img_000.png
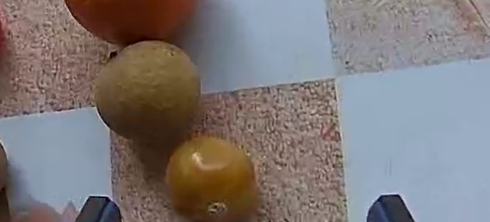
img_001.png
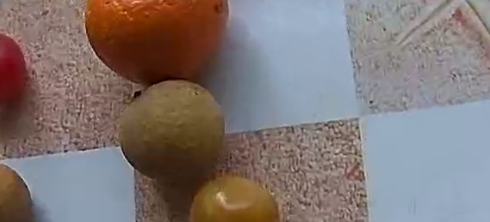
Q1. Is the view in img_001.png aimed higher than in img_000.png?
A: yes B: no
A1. A: yes

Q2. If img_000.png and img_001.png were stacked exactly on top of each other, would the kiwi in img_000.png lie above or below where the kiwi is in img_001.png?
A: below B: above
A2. B: above

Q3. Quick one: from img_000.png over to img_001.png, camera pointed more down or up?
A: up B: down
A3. A: up

